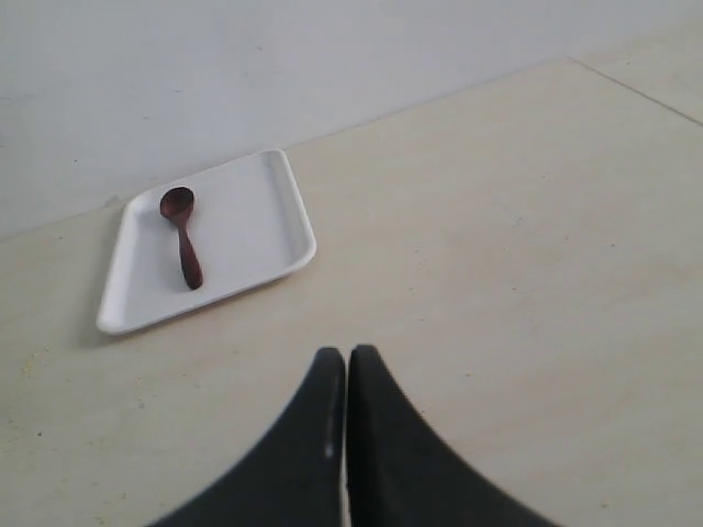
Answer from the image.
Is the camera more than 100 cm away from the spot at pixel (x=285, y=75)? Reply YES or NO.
NO
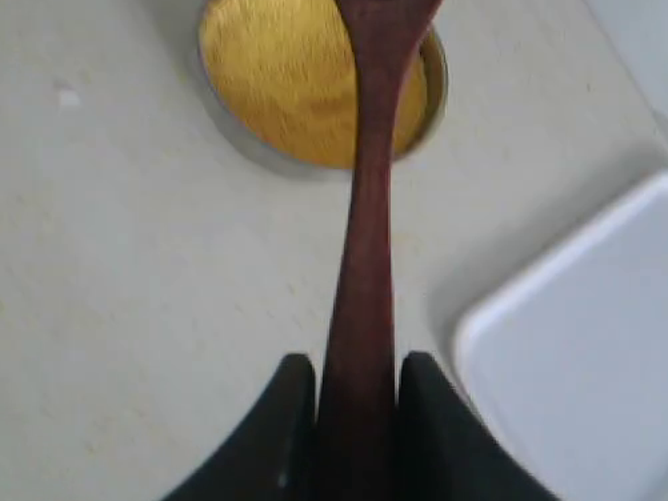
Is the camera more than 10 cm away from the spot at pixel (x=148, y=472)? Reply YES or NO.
YES
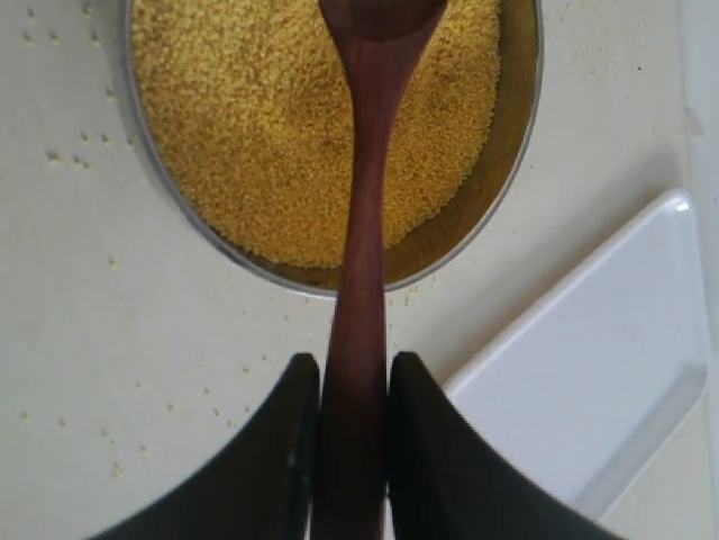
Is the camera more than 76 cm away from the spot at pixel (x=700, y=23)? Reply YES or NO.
NO
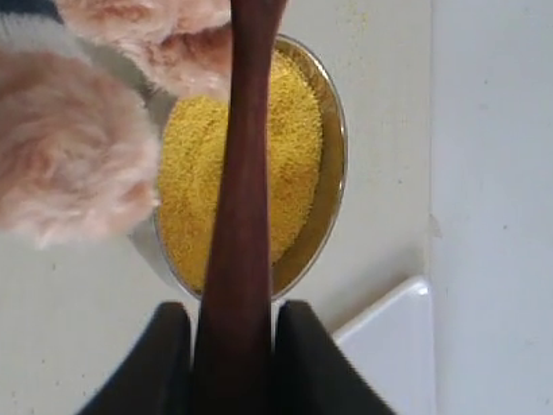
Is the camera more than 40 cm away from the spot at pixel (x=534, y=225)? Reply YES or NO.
YES
